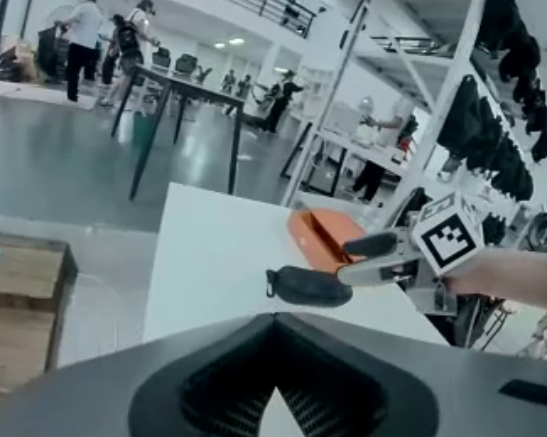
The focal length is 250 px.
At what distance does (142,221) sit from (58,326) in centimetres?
65.5

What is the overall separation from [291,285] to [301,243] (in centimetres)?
22.7

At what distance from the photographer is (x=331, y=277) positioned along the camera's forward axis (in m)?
0.48

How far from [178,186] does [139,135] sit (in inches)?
69.16

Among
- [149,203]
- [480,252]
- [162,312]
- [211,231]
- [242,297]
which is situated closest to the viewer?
[480,252]

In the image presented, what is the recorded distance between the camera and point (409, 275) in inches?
12.59

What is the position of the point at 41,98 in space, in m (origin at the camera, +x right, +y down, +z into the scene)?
(-2.756, -1.346, 2.146)

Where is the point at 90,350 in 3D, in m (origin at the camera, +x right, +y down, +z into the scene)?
(-0.750, 0.569, 0.874)

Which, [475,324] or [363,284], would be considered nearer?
[363,284]

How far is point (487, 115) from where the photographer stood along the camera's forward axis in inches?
28.99

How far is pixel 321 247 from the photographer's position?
0.59m

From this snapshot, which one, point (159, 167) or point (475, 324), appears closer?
point (475, 324)

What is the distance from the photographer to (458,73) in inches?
25.35

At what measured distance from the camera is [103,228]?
3.605 ft

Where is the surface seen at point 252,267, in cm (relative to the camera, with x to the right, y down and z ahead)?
(-4.3, 10.2, 52.5)

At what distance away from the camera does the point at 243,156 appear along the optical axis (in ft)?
10.13

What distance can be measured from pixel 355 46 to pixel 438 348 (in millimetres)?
1345

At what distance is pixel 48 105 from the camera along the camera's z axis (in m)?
2.07

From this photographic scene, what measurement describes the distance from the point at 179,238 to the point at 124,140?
6.944 ft

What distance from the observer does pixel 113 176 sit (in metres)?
1.53

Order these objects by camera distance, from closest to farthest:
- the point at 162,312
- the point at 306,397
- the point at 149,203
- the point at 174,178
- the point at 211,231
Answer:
the point at 306,397 < the point at 162,312 < the point at 211,231 < the point at 149,203 < the point at 174,178

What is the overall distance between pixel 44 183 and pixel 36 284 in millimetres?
703
